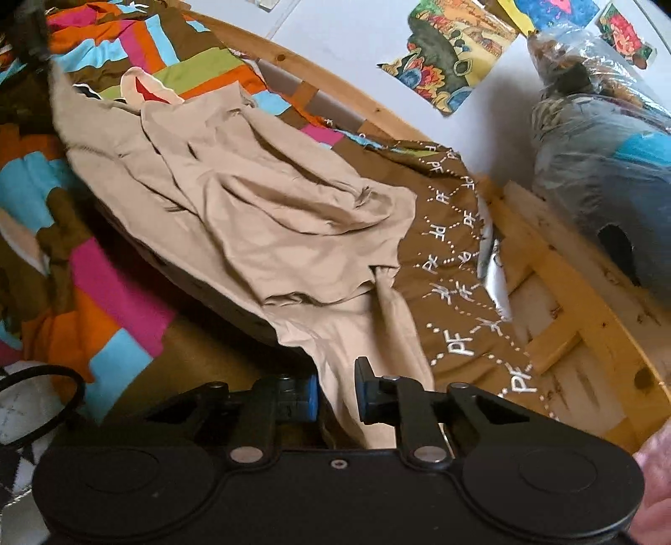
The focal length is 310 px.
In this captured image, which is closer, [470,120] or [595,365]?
[595,365]

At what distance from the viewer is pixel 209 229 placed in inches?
10.63

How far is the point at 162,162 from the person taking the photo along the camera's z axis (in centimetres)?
29.0

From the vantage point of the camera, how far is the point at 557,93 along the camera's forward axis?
456 mm

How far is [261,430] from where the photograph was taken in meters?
0.065

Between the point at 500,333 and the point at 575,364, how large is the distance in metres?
0.143

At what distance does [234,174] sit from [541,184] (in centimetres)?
55.5

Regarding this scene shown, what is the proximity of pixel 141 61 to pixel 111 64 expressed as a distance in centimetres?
7.7

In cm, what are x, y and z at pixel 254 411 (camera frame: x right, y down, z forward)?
(-2.1, 3.0, 7.3)

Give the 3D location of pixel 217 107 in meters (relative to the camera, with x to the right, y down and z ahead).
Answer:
(-0.209, -0.319, 0.456)

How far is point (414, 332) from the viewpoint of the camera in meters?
0.258

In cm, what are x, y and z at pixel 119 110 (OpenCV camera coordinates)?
(-31.8, -26.2, 32.4)

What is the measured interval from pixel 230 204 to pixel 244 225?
31 millimetres

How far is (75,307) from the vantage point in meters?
0.126

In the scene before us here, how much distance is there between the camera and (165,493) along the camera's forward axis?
0.040 metres

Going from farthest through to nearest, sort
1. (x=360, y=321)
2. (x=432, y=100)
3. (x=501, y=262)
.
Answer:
(x=432, y=100)
(x=501, y=262)
(x=360, y=321)

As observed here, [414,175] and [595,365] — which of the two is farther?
[414,175]

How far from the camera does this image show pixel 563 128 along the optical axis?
407mm

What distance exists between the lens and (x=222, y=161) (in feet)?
1.174

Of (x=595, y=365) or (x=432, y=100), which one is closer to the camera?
(x=595, y=365)

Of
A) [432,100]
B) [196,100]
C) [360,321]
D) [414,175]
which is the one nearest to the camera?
[360,321]

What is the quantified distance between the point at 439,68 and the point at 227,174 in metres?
0.659

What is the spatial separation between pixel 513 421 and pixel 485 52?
909mm
